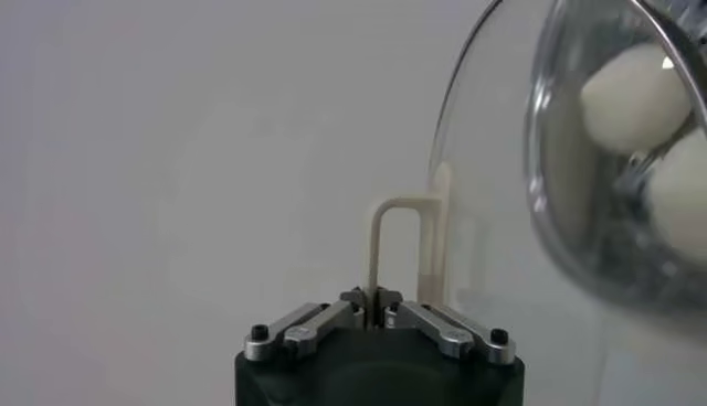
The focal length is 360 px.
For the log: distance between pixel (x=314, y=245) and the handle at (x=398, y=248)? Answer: ~114 mm
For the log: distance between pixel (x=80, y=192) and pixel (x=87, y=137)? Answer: ~75 mm
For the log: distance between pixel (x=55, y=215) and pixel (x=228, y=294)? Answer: ~255 mm
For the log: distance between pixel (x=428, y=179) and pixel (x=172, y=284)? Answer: ~374 mm
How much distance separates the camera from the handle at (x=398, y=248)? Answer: ~492 mm
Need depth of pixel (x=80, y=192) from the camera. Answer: ~484 mm
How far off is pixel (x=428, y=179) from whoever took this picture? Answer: ~482 mm
